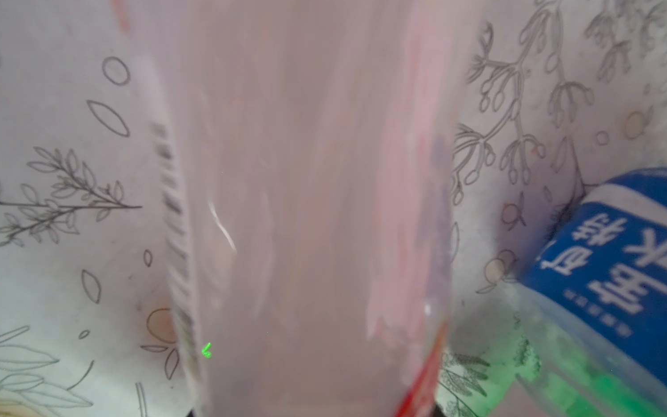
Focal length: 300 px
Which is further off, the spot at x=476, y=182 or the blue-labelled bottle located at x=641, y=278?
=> The spot at x=476, y=182.
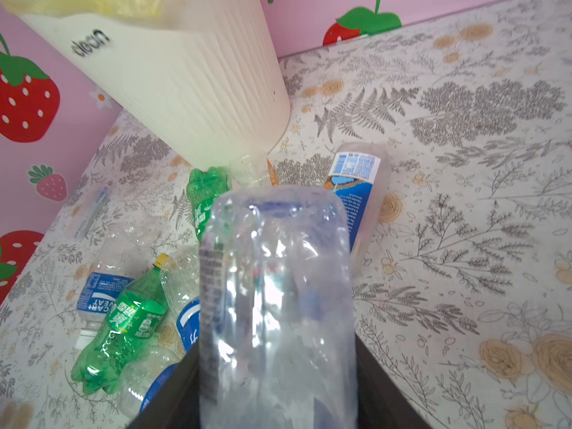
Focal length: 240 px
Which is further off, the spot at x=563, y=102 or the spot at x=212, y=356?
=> The spot at x=563, y=102.
